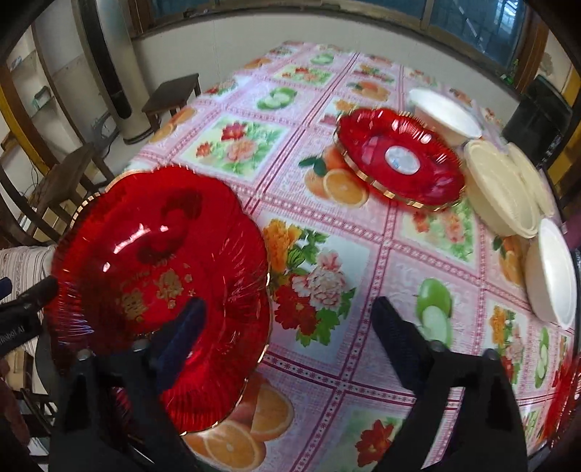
How far are pixel (330,126) and pixel (427,147) from each other, in cm?
12.8 centimetres

Please tell me the depth of pixel (268,188) as seen from the camera. (in cm)
20.5 centimetres

Farther one, pixel (426,352) or pixel (330,126)?
pixel (330,126)

how far is it pixel (141,155) to pixel (426,352)
(in cm)
31.8 centimetres

